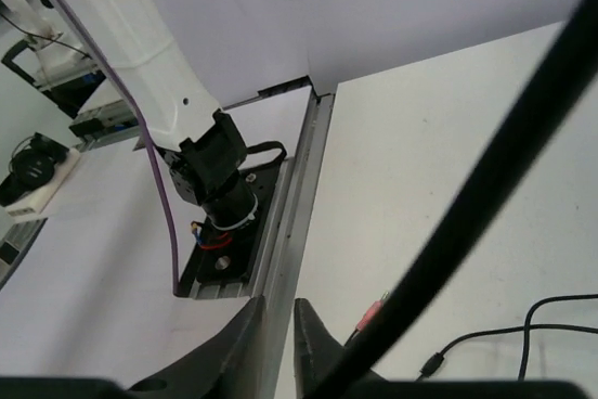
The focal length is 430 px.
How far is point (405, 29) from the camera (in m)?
0.63
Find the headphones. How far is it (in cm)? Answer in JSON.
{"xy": [38, 154], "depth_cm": 80.0}
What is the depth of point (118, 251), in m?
0.63
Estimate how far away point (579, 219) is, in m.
0.37
